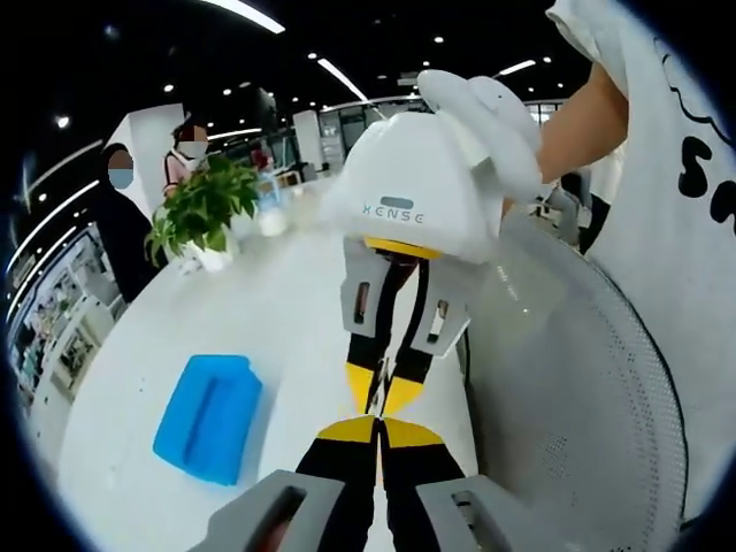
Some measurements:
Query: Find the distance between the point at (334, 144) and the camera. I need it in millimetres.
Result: 5017 mm
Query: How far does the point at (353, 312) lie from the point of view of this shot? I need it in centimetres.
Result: 15.1 cm
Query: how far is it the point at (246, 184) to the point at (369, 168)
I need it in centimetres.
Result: 67.1 cm
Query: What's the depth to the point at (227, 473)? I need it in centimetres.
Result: 17.2 cm
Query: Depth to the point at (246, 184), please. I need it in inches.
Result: 21.7 in
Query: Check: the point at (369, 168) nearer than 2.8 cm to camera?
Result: nope
